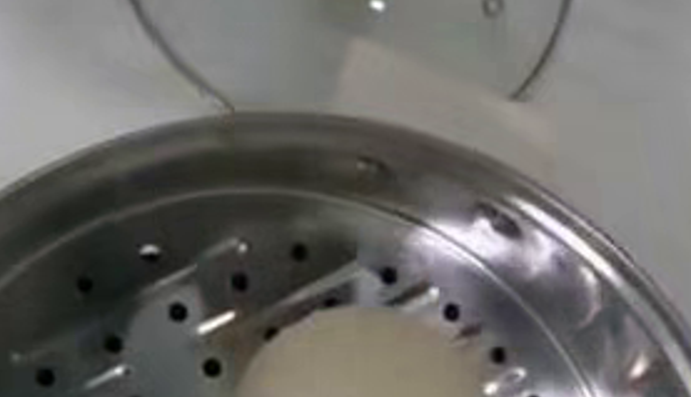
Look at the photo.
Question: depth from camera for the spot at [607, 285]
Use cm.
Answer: 25.2 centimeters

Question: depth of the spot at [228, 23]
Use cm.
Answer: 46.5 centimeters

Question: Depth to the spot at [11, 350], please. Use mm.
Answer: 268 millimeters

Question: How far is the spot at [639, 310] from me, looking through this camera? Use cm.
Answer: 24.8 centimeters

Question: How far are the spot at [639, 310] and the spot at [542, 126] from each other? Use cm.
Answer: 26.0 centimeters

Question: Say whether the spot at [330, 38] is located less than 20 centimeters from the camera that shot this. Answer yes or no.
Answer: no

